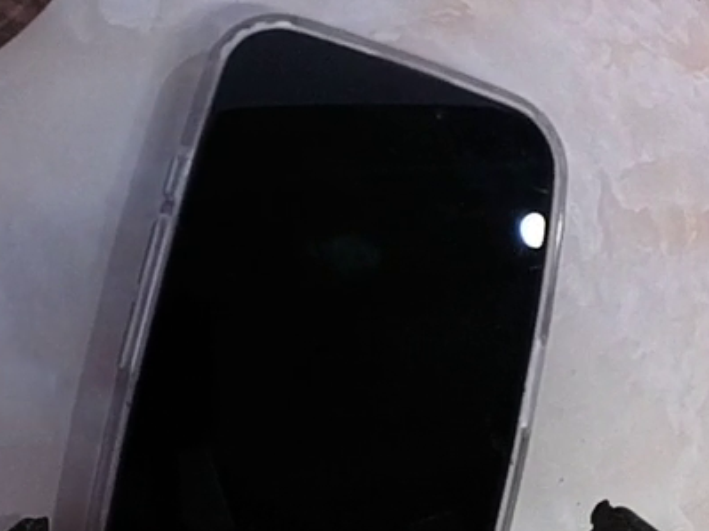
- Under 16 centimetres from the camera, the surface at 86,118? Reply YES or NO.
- YES
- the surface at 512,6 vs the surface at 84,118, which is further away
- I think the surface at 512,6.
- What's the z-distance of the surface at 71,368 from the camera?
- 10.2 centimetres.
